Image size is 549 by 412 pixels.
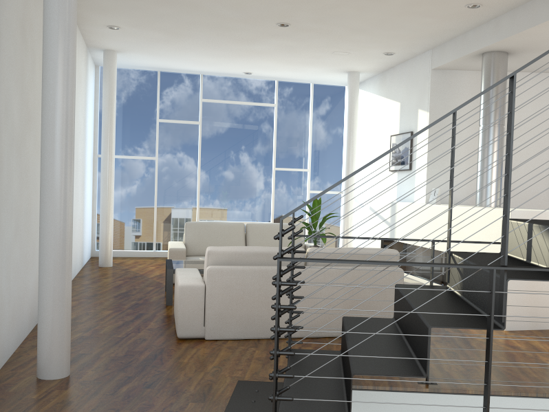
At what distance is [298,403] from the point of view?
85.6 inches

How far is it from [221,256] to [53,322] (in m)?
1.15

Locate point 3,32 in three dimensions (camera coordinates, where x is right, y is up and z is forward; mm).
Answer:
(-1281, 819, 2965)

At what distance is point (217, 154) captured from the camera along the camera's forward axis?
8178mm

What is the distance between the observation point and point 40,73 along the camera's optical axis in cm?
397

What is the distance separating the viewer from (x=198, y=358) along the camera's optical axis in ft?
10.9

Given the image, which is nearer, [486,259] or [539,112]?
[486,259]

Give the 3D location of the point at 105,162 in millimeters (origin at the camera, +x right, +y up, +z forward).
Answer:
(-1868, 479, 6871)

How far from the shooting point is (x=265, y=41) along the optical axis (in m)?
6.13

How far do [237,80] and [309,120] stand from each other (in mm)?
1114

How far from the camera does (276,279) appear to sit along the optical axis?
1961 mm

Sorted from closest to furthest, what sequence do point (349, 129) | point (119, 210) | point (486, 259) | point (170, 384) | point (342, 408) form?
point (342, 408), point (486, 259), point (170, 384), point (349, 129), point (119, 210)

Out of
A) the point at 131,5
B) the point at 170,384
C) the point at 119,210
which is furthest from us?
the point at 119,210

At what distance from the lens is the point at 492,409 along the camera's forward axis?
286cm

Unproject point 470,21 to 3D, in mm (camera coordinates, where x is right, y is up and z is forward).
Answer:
(1652, 1556, 5096)

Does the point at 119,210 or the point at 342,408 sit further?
the point at 119,210

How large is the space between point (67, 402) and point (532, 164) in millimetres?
5055

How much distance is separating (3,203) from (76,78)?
3139mm

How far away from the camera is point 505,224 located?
1955 mm

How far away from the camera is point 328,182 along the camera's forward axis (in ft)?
27.9

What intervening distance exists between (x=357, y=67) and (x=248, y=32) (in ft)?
6.07

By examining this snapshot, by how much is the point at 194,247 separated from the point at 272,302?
266 cm
